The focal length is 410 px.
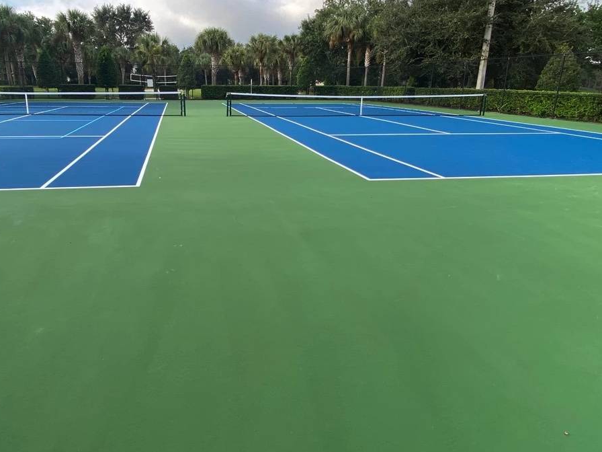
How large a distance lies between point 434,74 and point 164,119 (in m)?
20.3

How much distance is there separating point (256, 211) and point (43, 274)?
2.66 m

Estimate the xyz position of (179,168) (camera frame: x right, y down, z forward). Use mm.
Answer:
(-2402, -1139, 7716)

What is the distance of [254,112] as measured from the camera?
71.4 feet

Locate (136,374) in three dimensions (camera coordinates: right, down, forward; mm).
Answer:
(-999, 873, 2462)

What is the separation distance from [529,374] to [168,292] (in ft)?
8.26

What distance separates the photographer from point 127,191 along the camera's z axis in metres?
6.01

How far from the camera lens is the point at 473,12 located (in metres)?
25.1

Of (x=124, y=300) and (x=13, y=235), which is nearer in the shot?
(x=124, y=300)

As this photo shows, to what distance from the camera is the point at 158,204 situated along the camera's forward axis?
5.48 m

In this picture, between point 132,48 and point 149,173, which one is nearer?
point 149,173

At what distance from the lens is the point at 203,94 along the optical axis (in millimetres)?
37899

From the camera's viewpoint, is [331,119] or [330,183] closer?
[330,183]

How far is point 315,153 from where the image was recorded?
32.2 feet

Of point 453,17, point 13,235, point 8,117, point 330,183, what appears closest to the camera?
point 13,235

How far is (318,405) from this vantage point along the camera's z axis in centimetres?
240

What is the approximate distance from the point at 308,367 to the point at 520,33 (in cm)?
3153

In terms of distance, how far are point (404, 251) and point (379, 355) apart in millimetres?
1792

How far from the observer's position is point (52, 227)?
4457 millimetres

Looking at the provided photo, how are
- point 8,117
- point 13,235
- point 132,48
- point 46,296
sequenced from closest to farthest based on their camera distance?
point 46,296
point 13,235
point 8,117
point 132,48

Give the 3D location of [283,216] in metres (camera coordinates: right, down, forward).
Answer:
(-0.26, -0.14, 5.26)

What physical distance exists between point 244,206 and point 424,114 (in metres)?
18.9

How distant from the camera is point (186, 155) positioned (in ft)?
30.0
